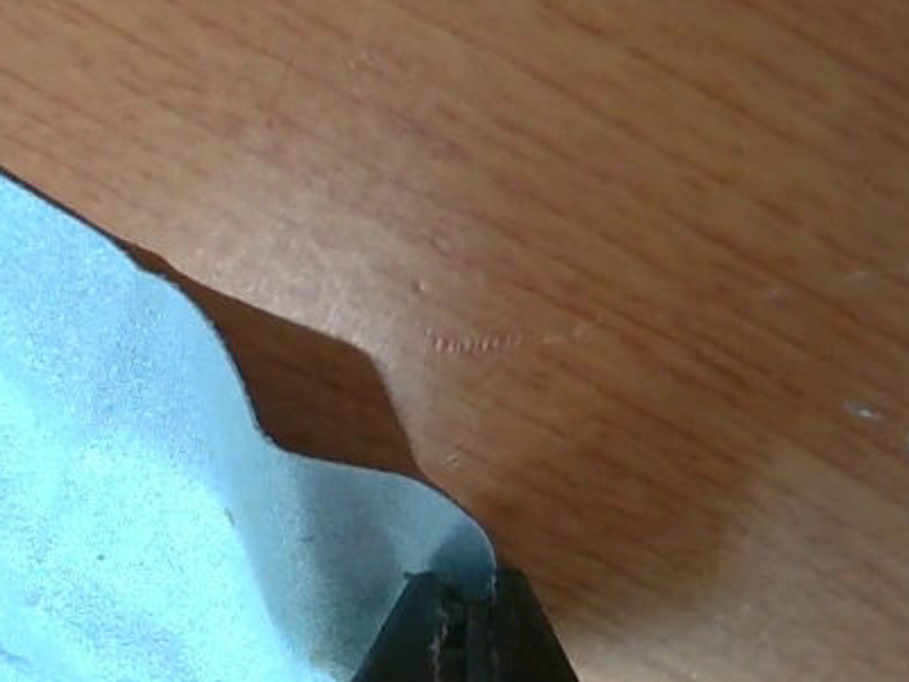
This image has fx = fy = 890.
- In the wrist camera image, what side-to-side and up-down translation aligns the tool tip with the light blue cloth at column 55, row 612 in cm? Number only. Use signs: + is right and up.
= [-5.1, -1.0]
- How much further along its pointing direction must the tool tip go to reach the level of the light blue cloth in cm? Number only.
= 0.8
